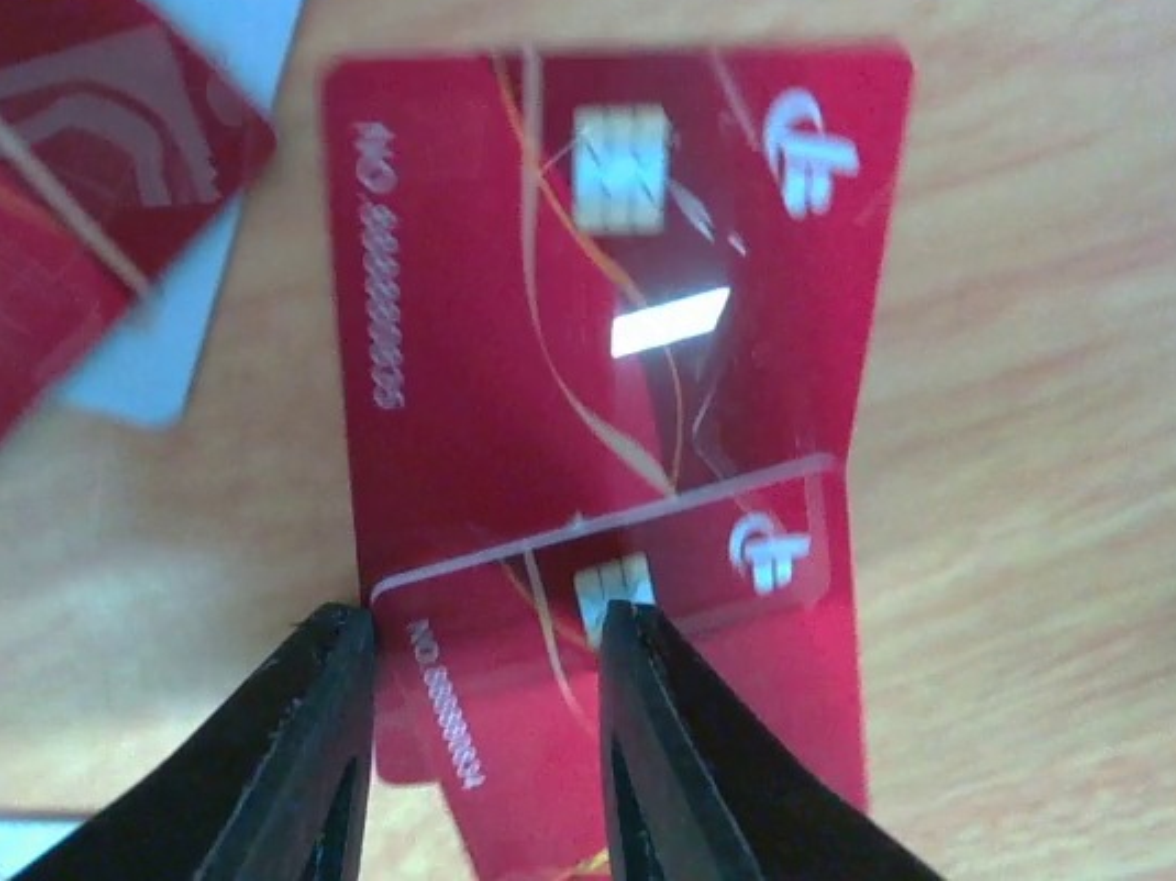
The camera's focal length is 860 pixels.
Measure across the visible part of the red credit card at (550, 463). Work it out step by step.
Physical span ≈ 5.4 cm
Opposite edges: (350, 468), (845, 458)
Span in the image = sqrt((845 - 350)^2 + (468 - 458)^2) = 495 px
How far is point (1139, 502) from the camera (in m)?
0.104
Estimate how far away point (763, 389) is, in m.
0.090
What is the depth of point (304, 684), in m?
0.074
